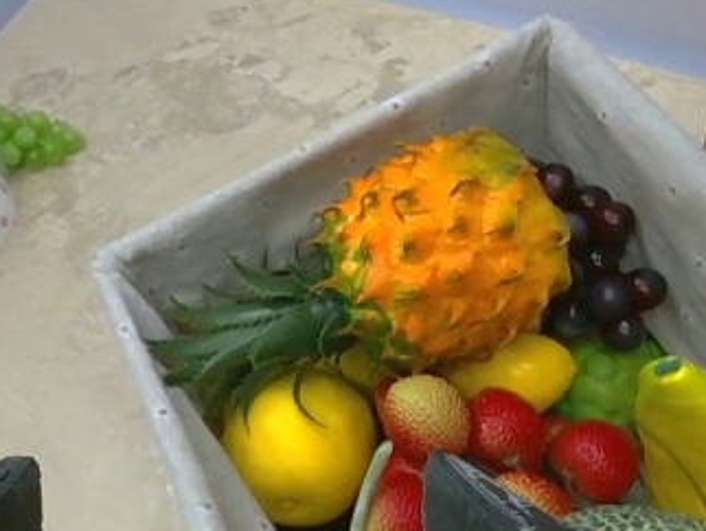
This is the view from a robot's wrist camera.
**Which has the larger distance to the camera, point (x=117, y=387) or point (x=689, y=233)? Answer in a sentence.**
Point (x=117, y=387) is farther.

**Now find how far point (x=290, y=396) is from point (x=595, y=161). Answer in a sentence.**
I get 18.5 cm.

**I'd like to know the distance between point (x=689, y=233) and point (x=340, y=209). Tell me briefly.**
Roughly 14.7 cm in a straight line.

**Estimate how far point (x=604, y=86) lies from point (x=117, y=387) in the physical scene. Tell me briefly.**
About 35.6 cm apart.

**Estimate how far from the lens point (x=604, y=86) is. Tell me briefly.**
Roughly 40.3 cm.

